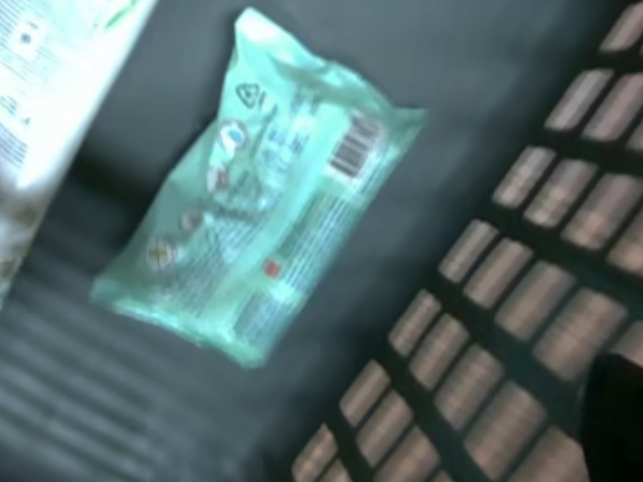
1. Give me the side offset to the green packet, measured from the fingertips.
0.004 metres right
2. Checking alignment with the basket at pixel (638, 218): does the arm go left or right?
right
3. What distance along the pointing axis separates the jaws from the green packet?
0.142 metres
